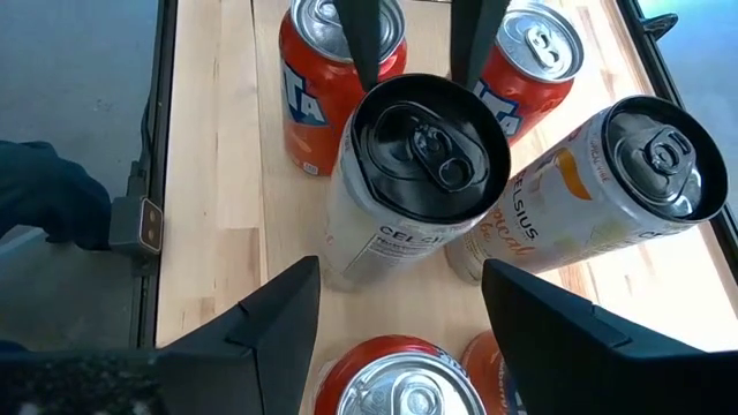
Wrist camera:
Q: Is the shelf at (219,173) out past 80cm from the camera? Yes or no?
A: No.
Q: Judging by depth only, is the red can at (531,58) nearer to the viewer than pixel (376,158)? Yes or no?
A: No.
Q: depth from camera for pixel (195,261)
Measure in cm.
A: Depth: 37.5cm.
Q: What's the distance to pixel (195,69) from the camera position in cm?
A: 44.9cm.
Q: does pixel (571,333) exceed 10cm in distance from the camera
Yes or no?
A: No.
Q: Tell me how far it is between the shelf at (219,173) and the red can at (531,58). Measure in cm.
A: Roughly 33.6cm.
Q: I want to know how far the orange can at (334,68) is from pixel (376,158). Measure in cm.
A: About 7.7cm.
